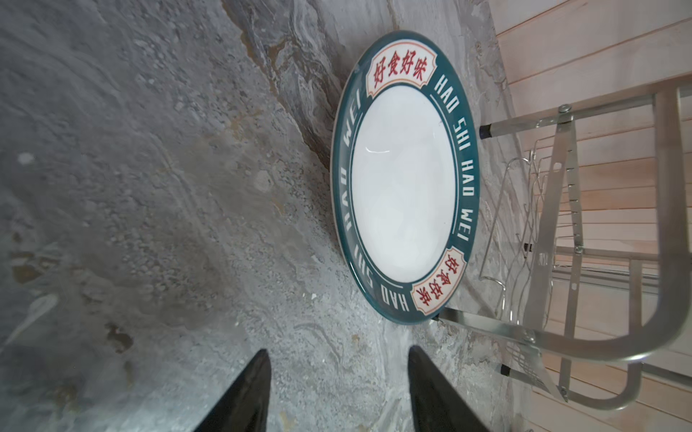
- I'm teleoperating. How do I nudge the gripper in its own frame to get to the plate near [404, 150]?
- Right 0.054 m, then up 0.046 m, then forward 0.142 m.
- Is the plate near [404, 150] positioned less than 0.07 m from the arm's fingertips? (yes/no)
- No.
